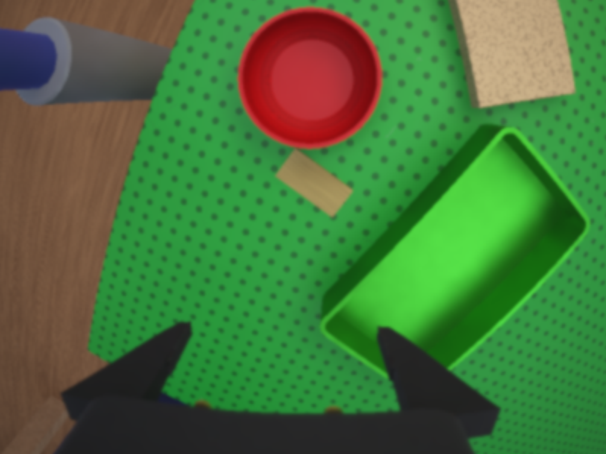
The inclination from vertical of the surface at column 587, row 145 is 90°.
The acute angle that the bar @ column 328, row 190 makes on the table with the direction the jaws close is 35°.
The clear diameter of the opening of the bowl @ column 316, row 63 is 10.0 cm.
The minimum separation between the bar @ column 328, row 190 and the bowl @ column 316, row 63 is 1.7 cm.
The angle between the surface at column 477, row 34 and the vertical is 90°.
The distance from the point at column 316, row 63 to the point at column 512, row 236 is 23.5 cm.
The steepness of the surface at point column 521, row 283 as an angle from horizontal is 90°.
